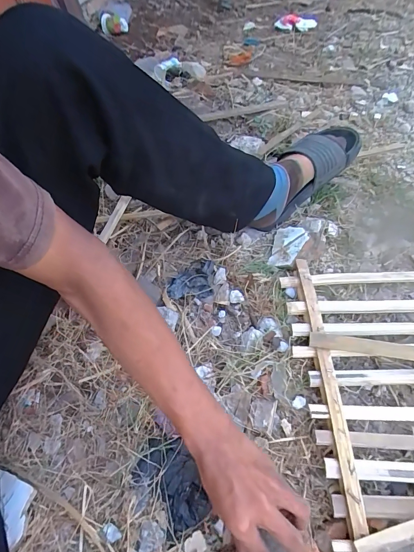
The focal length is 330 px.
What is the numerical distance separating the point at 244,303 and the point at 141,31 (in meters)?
1.260

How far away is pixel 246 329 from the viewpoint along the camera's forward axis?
516 mm

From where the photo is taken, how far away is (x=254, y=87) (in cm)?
99.3

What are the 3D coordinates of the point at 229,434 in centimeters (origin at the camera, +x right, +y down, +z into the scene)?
(2.3, 16.9, 34.5)

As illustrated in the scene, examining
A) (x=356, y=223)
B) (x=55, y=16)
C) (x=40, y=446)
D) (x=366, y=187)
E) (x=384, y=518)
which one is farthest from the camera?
(x=366, y=187)

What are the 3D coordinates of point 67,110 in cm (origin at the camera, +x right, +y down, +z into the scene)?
(-12.3, -14.5, 28.6)

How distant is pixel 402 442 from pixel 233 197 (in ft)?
1.297

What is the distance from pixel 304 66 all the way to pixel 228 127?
16.39 inches

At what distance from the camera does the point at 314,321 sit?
49.4cm

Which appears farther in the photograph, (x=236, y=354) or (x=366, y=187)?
(x=366, y=187)

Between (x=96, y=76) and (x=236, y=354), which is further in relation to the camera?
(x=236, y=354)

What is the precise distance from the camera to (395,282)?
565 millimetres

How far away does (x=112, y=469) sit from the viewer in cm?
40.0

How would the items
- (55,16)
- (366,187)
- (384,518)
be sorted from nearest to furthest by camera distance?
(55,16), (384,518), (366,187)

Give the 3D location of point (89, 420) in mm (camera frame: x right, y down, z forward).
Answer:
(-164, 202, 445)

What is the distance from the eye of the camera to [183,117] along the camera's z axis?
0.396 m

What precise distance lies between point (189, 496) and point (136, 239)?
421mm

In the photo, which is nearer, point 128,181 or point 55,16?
point 55,16

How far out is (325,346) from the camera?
46.0 cm

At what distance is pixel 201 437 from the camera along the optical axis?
0.332 m

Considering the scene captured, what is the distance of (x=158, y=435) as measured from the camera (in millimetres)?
428

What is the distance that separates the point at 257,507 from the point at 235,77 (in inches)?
43.70

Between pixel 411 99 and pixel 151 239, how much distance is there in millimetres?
842
